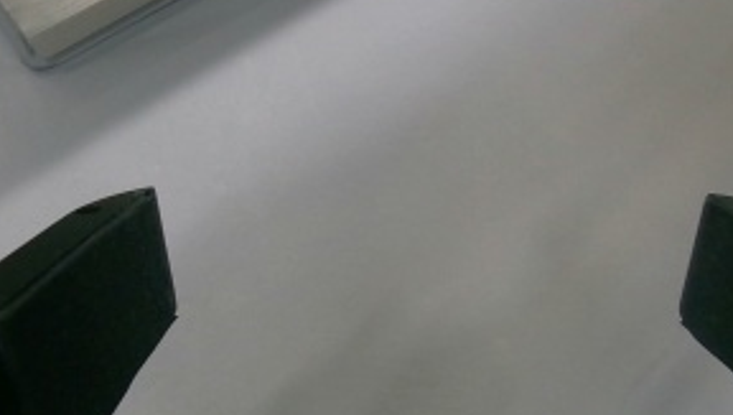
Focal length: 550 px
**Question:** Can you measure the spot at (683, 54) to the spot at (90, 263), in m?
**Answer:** 0.188 metres.

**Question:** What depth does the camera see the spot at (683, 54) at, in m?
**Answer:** 0.182 metres.

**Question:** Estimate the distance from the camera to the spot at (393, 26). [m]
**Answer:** 0.202 metres.

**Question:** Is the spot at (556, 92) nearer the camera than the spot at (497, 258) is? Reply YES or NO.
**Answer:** NO.

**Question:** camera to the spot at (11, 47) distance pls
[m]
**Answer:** 0.212 metres.

